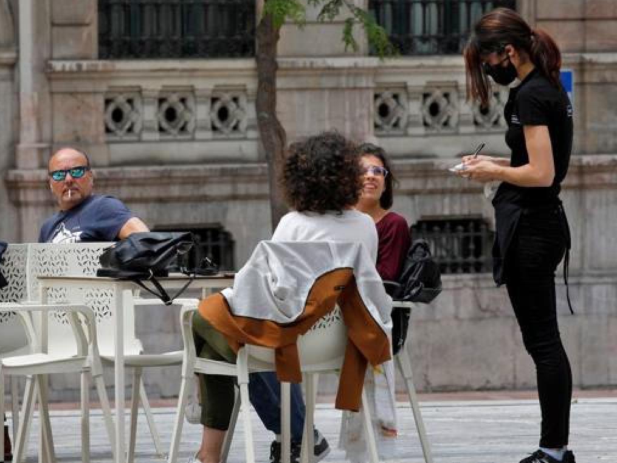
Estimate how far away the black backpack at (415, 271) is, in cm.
1946.9
